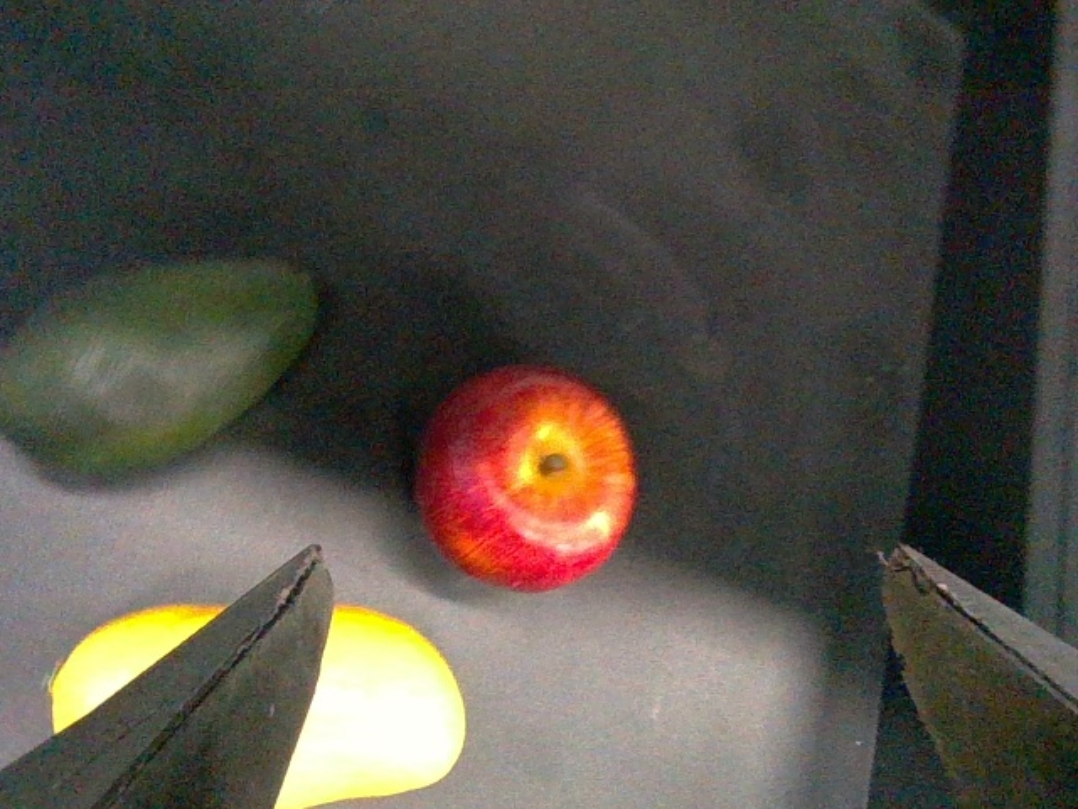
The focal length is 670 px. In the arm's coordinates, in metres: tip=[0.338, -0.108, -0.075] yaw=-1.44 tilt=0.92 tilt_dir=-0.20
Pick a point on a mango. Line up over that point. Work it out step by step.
Mango: pixel (373, 710)
Where the gripper would land: (376, 606)
Error right in the image ≈ -0.006 m
Error up in the image ≈ -0.031 m
Image right, in the arm's axes = (cos(yaw), sin(yaw)) = (cos(-1.44), sin(-1.44)) = (0.130, -0.991)
Image up, in the arm's axes = (-sin(yaw), cos(yaw)) = (0.991, 0.130)
Move = error right × image right + error up × image up = -0.006 × (0.130, -0.991) + (-0.031) × (0.991, 0.130) = (-0.032, 0.002) m
Goal = tip + move = (0.338, -0.108) + (-0.032, 0.002) = (0.306, -0.106) m
Distance to move = √((-0.032)² + 0.002²) = 0.032 m
Lined up to begin with (within 0.02 m)? 0.032 ≥ 0.02, so no
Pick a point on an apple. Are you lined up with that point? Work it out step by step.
Apple: pixel (526, 481)
Where the gripper would land: (376, 606)
Error right in the image ≈ 0.033 m
Error up in the image ≈ 0.039 m
Image right, in the arm's axes = (cos(yaw), sin(yaw)) = (cos(-1.44), sin(-1.44)) = (0.130, -0.991)
Image up, in the arm's axes = (-sin(yaw), cos(yaw)) = (0.991, 0.130)
Move = error right × image right + error up × image up = 0.033 × (0.130, -0.991) + 0.039 × (0.991, 0.130) = (0.043, -0.028) m
Goal = tip + move = (0.338, -0.108) + (0.043, -0.028) = (0.381, -0.136) m
Distance to move = √(0.043² + (-0.028)²) = 0.051 m
Lined up (within 0.02 m)? 0.051 ≥ 0.02, so no
